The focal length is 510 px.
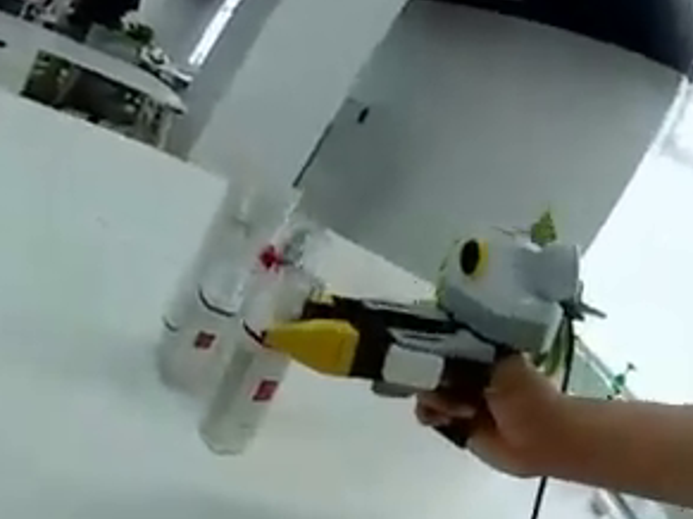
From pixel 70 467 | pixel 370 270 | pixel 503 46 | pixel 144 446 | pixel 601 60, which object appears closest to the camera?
pixel 70 467

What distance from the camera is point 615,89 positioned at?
2.575 meters

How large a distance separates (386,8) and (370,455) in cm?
297.2

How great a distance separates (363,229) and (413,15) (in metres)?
1.950

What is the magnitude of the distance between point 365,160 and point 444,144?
680 mm

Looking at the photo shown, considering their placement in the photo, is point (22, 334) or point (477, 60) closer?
point (22, 334)

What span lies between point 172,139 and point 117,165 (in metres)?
2.334

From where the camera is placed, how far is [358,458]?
18.79 inches

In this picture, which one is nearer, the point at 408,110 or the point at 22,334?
the point at 22,334

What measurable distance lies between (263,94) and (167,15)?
330.9 centimetres

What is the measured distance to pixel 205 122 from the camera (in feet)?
9.004

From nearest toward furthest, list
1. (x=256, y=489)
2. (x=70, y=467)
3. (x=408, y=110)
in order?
1. (x=70, y=467)
2. (x=256, y=489)
3. (x=408, y=110)

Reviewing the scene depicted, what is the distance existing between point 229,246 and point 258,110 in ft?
8.593

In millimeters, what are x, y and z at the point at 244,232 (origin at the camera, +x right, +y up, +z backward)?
(-82, 22, -399)

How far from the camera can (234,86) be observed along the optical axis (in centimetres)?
269.7

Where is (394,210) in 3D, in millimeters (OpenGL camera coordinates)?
(333, 332, -3443)

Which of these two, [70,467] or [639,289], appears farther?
[639,289]

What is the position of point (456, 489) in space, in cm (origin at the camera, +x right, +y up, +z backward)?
(14.5, -26.6, -55.5)

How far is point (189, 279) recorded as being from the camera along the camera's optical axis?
400mm

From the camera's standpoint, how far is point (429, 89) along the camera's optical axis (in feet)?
11.677

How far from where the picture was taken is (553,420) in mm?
309

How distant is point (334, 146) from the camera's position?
4012mm

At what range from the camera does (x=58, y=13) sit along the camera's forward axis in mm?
3740
